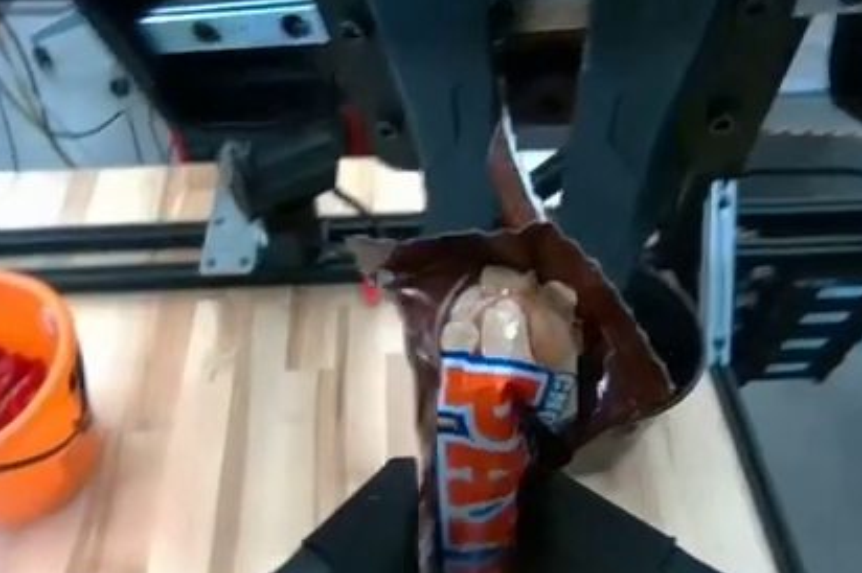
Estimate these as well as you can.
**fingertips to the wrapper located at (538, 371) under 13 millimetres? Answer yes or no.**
no

